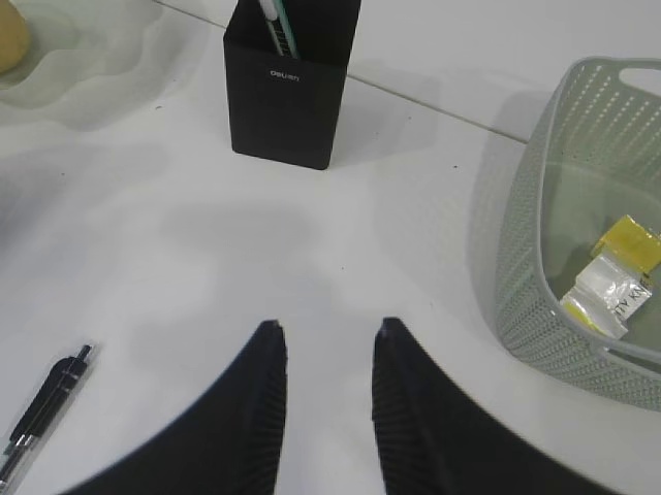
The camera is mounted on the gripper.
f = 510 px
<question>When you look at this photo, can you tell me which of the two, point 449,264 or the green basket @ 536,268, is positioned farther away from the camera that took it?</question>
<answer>point 449,264</answer>
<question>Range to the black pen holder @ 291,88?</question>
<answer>about 31.5 cm</answer>
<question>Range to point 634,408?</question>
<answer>about 31.4 cm</answer>
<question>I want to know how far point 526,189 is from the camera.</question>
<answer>about 30.3 cm</answer>
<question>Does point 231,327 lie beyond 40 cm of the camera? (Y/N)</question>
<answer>N</answer>
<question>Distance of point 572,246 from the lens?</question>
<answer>about 36.5 cm</answer>
